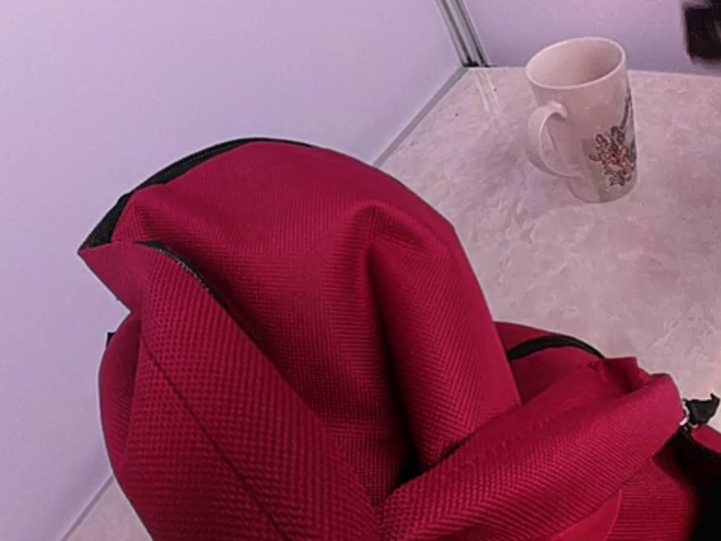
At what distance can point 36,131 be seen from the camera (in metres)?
0.45

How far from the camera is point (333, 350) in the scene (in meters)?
0.13

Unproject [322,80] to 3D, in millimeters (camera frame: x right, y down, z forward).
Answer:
(-48, -247, 663)

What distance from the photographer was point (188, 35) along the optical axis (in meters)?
0.53

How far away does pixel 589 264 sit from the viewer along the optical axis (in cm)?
44.3

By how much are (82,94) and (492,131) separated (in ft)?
1.59

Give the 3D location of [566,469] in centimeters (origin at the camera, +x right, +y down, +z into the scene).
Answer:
(4.2, 4.0, 9.7)

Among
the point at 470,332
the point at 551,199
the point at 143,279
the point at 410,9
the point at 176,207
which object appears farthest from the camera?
the point at 410,9

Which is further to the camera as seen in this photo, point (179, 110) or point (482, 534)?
point (179, 110)

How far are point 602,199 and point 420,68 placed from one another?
0.41 metres

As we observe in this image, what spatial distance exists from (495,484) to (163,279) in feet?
0.24

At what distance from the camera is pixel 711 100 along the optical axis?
0.50 metres

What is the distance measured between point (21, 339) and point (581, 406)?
536 mm

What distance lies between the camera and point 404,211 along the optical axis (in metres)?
0.15

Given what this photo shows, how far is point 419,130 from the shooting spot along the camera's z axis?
73.0 centimetres

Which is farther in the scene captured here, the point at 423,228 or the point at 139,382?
the point at 423,228

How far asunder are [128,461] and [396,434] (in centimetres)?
6.6

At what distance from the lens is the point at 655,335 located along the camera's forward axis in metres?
0.37

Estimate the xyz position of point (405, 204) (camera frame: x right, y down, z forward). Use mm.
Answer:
(13, -20, 156)

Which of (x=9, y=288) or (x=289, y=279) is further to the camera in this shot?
(x=9, y=288)

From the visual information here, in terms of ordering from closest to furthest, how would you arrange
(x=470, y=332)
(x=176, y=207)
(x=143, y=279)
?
(x=143, y=279)
(x=470, y=332)
(x=176, y=207)

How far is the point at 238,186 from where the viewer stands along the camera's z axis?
6.51 inches

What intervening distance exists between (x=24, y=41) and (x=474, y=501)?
54.6 cm
